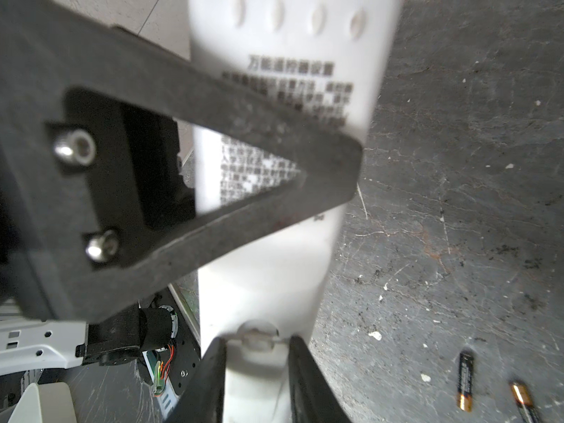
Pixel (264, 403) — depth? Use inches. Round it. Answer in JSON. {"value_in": 4}
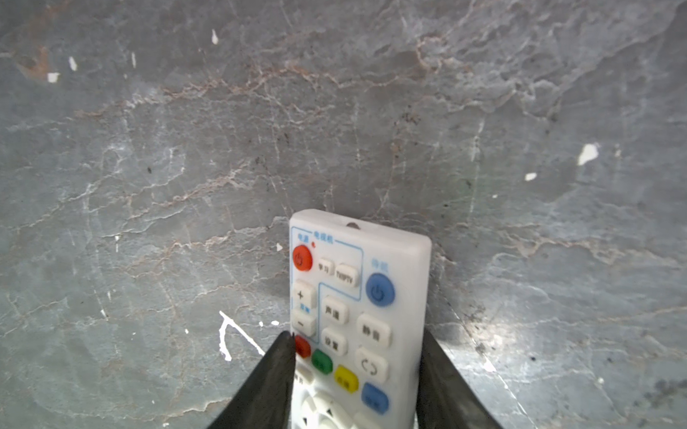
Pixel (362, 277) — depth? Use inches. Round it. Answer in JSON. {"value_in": 3}
